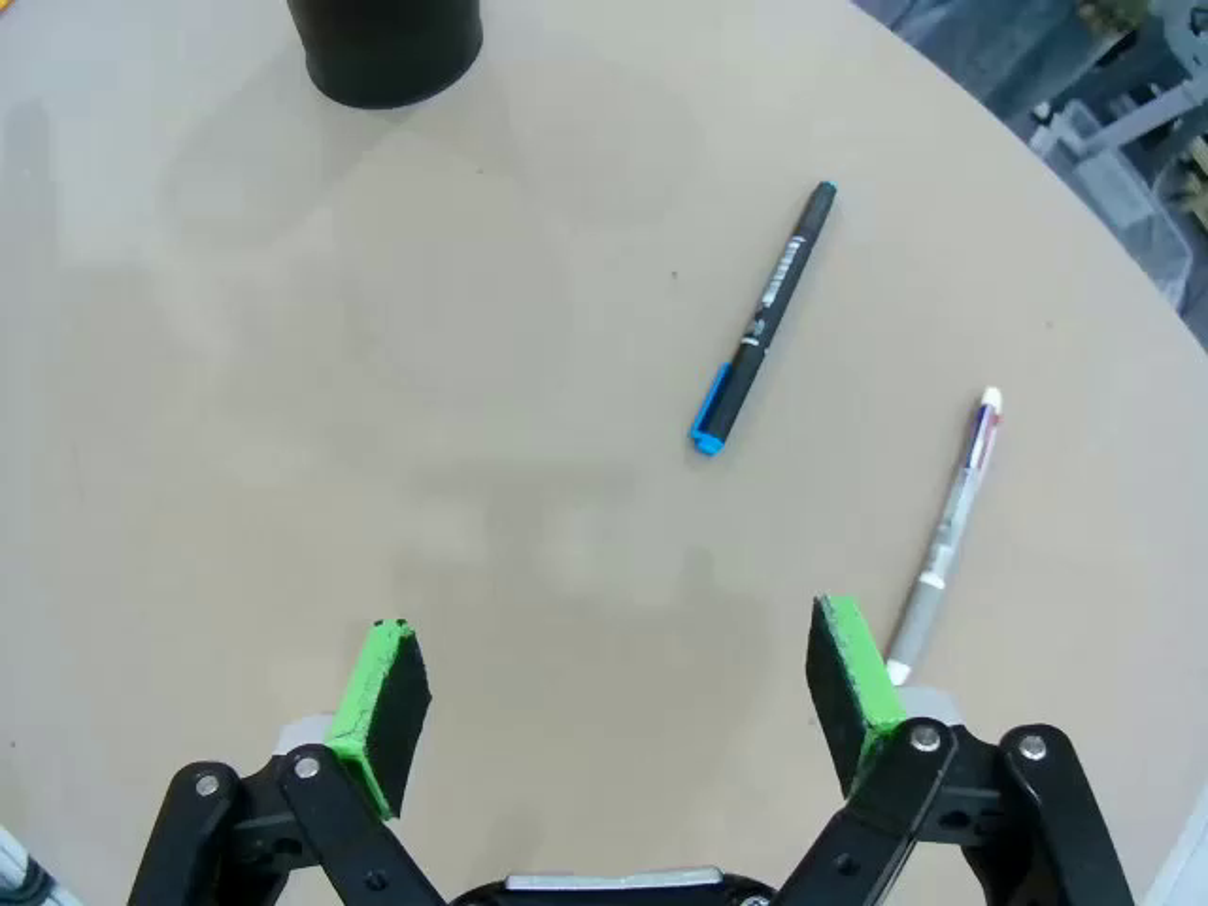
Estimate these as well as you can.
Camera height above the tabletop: 9.7 inches
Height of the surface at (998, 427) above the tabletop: 0.0 inches
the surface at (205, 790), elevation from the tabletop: 6.1 inches
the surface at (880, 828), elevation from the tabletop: 6.9 inches
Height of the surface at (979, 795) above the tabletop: 6.7 inches
